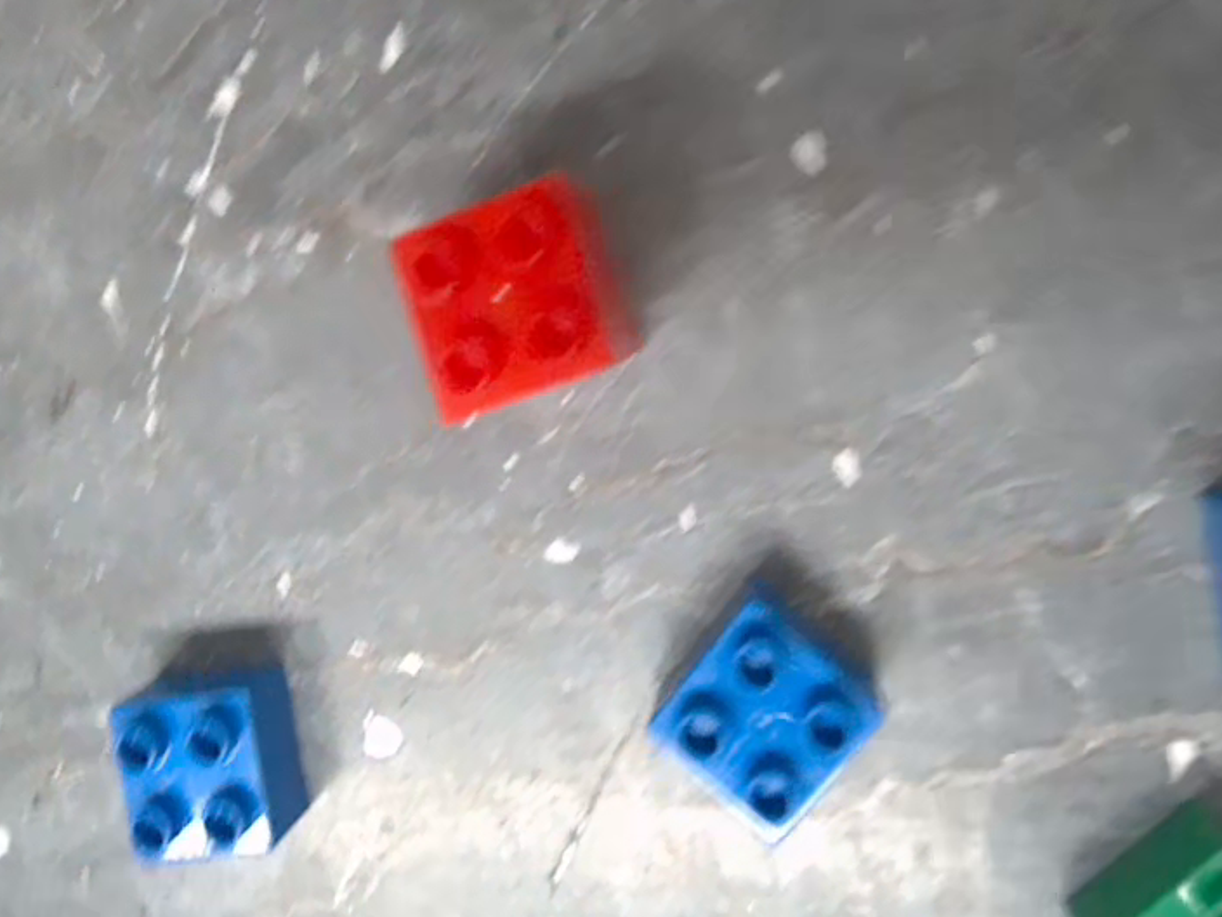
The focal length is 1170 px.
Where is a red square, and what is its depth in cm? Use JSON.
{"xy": [516, 301], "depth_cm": 19.8}
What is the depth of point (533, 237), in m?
0.193
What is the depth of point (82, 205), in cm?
25.2
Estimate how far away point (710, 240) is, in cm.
22.8
